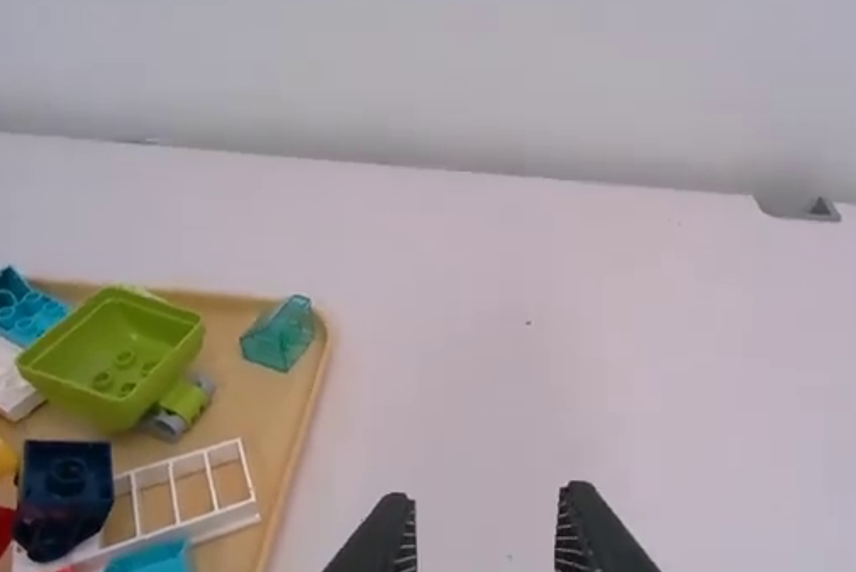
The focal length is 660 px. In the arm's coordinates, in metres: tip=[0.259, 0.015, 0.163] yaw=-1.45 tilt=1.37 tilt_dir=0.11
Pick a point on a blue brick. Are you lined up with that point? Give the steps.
Blue brick: at (11, 306)
Going straight down, the gripper lands: below the image
Error right in the image ≈ -0.268 m
Error up in the image ≈ 0.243 m
Image right, in the arm's axes = (cos(yaw), sin(yaw)) = (cos(-1.45), sin(-1.45)) = (0.121, -0.993)
Image up, in the arm's axes = (-sin(yaw), cos(yaw)) = (0.993, 0.121)
Move = error right × image right + error up × image up = -0.268 × (0.121, -0.993) + 0.243 × (0.993, 0.121) = (0.209, 0.296) m
New position = tip + move = (0.259, 0.015) + (0.209, 0.296) = (0.468, 0.311) m
Length of the move = √(0.209² + 0.296²) = 0.362 m
Lined up (within 0.02 m)? 0.362 ≥ 0.02, so no
